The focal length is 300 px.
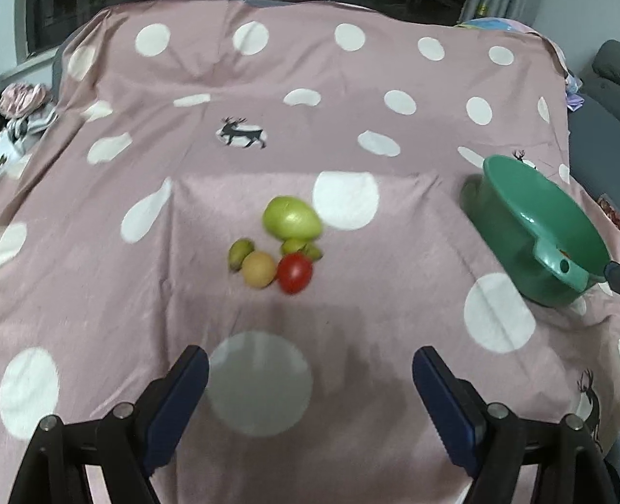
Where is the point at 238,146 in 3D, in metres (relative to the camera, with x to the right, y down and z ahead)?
(-0.087, -0.129, 0.337)

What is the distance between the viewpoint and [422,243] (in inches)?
10.50

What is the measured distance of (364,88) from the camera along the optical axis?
521 millimetres

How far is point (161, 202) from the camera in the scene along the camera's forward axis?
0.225 metres

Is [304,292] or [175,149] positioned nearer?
[304,292]

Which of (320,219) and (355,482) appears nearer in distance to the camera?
(355,482)

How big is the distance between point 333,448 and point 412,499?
0.059 m

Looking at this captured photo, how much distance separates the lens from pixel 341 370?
0.182 metres

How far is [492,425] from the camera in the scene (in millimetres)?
59

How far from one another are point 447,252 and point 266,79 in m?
0.456

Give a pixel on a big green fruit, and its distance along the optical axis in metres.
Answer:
(292, 216), 0.235 metres

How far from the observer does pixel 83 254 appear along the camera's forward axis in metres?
0.204

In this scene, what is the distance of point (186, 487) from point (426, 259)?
10.03 inches

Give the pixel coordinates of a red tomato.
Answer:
[295, 272]

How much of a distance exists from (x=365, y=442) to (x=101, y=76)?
65.3cm

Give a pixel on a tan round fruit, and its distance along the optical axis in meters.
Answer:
(259, 269), 0.206 meters

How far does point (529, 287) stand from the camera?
0.763 feet

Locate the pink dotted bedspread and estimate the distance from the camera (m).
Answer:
[361, 115], 0.469 m

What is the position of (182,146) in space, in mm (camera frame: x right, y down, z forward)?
(-154, -130, 321)

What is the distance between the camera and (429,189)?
29.9cm

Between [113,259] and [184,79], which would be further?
[184,79]
